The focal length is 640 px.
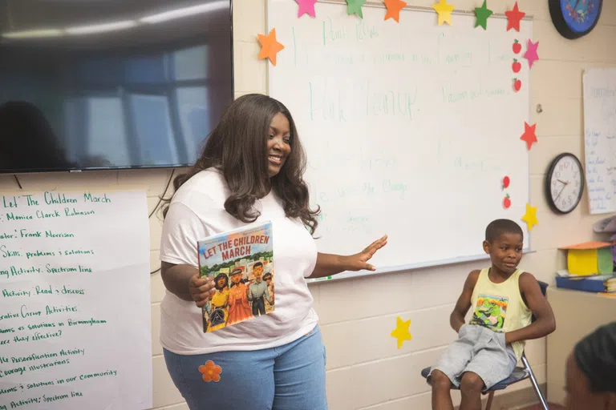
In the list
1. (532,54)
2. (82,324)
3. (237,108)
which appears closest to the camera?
(237,108)

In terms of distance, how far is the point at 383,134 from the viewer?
8.82 feet

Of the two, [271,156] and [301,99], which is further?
[301,99]

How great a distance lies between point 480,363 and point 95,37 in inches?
68.9

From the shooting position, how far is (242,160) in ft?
5.41

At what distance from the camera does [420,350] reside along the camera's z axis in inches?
115

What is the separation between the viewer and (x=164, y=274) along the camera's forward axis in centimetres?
154

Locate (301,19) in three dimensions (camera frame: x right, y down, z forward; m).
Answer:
(-0.03, -0.71, 2.44)

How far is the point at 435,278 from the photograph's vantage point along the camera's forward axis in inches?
115

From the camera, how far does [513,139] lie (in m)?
3.06

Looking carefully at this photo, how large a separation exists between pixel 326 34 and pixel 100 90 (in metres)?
0.93

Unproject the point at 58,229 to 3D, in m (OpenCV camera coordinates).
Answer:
(-0.80, 0.08, 2.05)

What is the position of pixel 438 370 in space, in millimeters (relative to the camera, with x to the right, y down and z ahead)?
(485, 617, 2369)

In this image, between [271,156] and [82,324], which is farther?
[82,324]

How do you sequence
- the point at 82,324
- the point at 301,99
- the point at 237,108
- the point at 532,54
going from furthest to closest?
the point at 532,54
the point at 301,99
the point at 82,324
the point at 237,108

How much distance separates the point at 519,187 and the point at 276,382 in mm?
1894

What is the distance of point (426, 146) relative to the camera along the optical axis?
2.81 meters

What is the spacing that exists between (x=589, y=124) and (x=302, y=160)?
213 centimetres

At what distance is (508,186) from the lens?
10.0 ft

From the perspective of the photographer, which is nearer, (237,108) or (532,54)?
(237,108)

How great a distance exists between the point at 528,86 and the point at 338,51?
110cm

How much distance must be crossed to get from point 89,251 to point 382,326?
4.29 ft

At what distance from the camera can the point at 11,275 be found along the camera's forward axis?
6.54 feet
